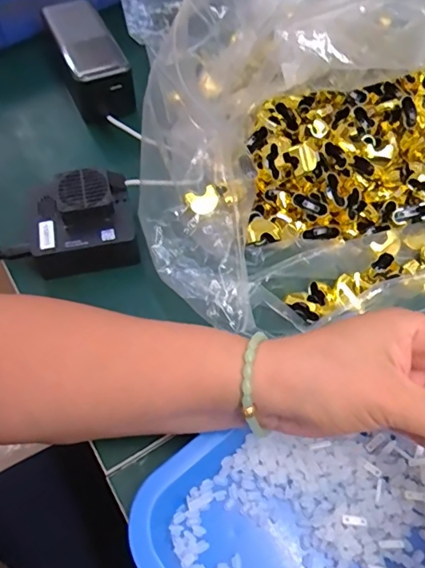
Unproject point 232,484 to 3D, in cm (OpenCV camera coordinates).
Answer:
(1.2, 12.4, 29.9)

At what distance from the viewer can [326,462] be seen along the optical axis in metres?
0.300

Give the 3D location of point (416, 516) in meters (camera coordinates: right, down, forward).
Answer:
(0.121, 0.138, 0.288)

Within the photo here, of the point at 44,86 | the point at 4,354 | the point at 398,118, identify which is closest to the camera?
the point at 4,354

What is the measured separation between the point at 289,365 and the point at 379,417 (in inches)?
1.95

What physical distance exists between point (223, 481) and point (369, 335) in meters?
0.132

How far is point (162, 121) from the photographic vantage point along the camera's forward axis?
0.348 metres

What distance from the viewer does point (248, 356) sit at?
0.832 ft

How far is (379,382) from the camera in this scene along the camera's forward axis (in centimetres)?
23.4

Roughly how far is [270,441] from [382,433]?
74mm

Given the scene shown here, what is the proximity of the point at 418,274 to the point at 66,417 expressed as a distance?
276 millimetres

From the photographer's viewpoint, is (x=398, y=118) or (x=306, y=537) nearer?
(x=306, y=537)

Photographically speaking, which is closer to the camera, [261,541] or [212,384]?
[212,384]

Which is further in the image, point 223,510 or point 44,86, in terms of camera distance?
point 44,86

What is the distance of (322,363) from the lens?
9.59 inches

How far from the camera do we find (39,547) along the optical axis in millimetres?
534

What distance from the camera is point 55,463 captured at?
55.6cm

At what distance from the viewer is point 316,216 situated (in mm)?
388

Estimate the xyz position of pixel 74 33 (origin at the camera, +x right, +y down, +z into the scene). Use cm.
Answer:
(-13.2, -23.9, 46.1)

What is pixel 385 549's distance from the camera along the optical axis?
279mm

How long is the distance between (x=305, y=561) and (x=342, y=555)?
2.2 cm

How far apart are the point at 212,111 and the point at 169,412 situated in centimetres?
22.6

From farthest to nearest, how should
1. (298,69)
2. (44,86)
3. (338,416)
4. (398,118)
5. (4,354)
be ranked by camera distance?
(44,86), (398,118), (298,69), (4,354), (338,416)
